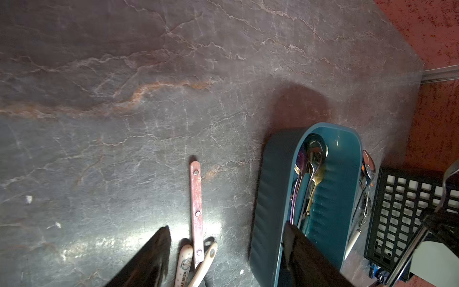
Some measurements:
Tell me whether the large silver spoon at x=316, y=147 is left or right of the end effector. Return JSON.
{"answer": "right"}
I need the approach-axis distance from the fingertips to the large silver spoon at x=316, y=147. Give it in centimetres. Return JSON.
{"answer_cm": 18}
